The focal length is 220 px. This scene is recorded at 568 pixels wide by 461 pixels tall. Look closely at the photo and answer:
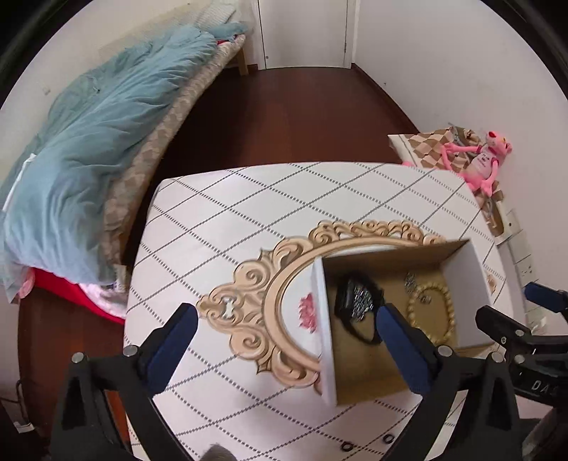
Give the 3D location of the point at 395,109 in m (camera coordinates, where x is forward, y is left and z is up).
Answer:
(1.142, -0.743, 0.895)

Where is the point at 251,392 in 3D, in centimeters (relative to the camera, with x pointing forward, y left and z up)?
(18.3, 3.5, -15.5)

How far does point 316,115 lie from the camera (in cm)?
116.1

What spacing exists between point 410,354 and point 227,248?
0.758ft

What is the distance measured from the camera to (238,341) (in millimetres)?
210

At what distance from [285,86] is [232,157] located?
951mm

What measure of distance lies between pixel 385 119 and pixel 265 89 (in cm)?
92.6

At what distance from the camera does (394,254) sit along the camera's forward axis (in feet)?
0.602

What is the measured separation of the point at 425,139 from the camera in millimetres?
653

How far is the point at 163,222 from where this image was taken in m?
0.286

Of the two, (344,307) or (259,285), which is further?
(259,285)

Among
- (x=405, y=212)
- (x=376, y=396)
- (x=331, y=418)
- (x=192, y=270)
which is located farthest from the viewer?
(x=405, y=212)

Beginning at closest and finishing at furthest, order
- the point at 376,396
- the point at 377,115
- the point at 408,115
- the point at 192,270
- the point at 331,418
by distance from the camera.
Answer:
the point at 376,396
the point at 331,418
the point at 192,270
the point at 408,115
the point at 377,115

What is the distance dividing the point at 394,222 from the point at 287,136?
96.2cm

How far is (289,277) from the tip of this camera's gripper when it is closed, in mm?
112

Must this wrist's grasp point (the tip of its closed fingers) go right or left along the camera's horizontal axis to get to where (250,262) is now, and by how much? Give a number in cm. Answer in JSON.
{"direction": "left", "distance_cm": 4.1}

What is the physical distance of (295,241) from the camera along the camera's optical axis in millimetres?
262

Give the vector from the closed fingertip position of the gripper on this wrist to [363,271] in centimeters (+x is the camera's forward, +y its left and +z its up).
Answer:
(7.6, -7.7, 0.5)

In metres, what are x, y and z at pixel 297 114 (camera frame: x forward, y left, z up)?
(1.173, -0.069, 0.778)

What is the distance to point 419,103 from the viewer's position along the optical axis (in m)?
0.871

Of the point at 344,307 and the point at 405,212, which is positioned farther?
the point at 405,212

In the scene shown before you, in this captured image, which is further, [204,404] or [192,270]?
[192,270]

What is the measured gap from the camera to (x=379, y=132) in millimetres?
1077

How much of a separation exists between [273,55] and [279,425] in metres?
2.414

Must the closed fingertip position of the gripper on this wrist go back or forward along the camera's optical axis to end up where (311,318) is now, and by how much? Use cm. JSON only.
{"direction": "forward", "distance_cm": 8.8}

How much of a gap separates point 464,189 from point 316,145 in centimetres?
84.1

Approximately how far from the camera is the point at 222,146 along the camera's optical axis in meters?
1.052
